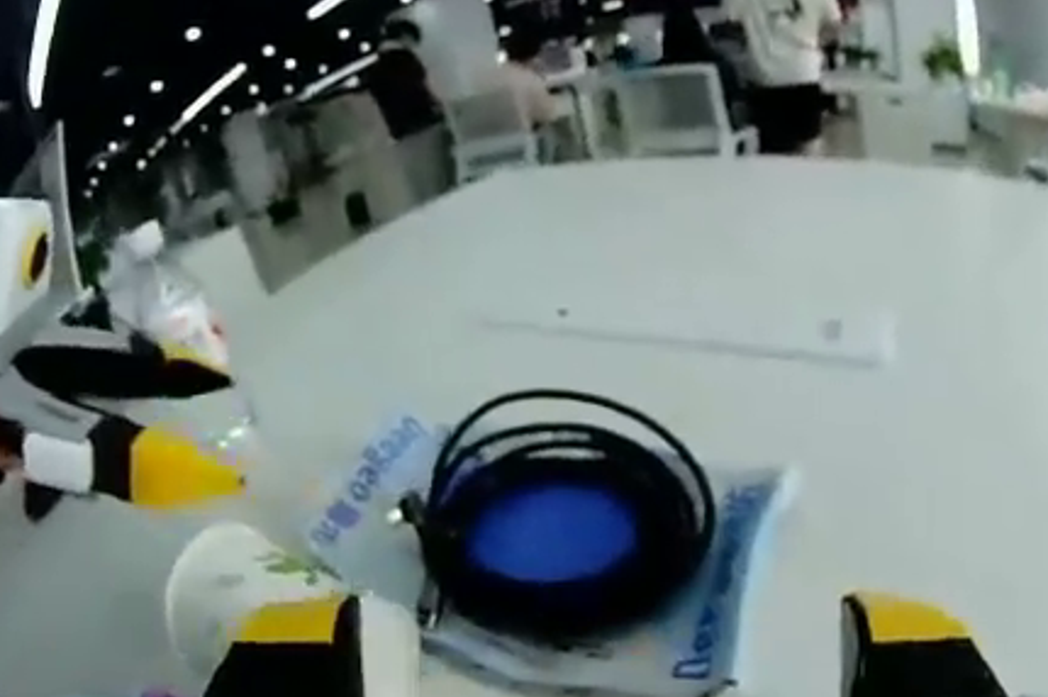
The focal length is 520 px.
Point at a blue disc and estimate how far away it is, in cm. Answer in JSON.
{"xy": [542, 534], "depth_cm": 20.1}
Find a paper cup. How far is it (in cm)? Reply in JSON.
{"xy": [232, 571], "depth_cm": 13.7}
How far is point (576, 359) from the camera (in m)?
0.336
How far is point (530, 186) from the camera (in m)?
0.843
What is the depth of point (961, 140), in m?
2.117
